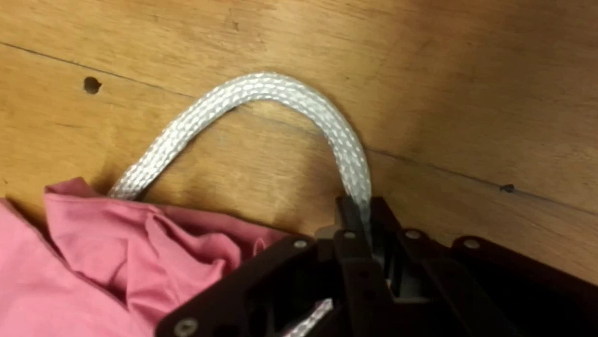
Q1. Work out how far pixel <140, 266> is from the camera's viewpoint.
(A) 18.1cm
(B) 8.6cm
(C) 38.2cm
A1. A

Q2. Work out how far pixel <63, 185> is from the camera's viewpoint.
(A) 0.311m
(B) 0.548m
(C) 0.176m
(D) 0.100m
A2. C

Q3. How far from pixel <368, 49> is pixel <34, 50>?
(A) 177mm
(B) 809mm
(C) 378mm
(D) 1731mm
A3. A

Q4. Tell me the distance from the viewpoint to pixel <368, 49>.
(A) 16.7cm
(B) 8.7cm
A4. A

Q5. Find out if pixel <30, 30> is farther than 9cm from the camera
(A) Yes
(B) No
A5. A

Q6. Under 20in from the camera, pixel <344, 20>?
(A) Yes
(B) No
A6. A

